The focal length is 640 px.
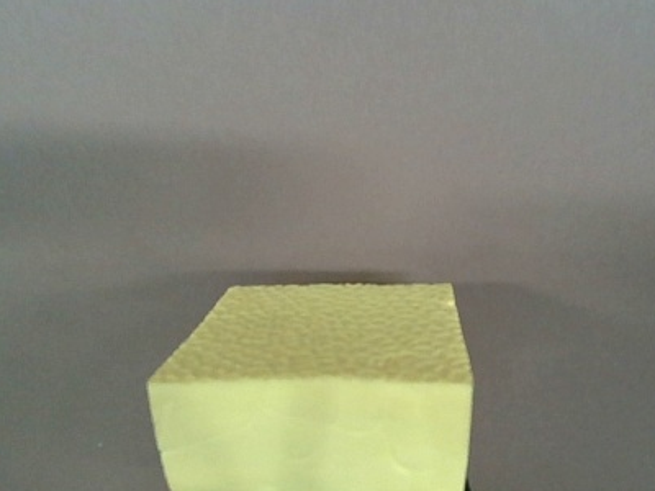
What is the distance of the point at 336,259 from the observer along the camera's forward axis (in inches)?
7.81

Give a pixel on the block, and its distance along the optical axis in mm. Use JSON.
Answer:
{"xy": [316, 419], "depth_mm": 113}

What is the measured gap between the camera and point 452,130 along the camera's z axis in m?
0.18

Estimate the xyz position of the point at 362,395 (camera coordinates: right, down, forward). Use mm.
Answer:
(6, 27, 111)

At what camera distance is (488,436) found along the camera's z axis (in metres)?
0.21

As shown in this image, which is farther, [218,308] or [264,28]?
[264,28]

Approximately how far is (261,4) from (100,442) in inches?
6.31

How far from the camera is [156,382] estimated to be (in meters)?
0.12

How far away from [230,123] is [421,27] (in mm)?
61

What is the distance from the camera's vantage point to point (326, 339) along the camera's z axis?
13.2cm

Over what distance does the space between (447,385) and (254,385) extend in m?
0.03

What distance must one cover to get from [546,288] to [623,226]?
29mm

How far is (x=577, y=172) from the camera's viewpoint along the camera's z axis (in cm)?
18.1

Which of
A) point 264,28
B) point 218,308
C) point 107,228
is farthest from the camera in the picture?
point 107,228

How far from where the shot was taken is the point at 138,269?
20.8cm

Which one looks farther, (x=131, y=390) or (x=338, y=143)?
(x=131, y=390)

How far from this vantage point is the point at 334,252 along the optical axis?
198 millimetres

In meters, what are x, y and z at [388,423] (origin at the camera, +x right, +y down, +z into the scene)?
(0.011, 0.032, 0.112)
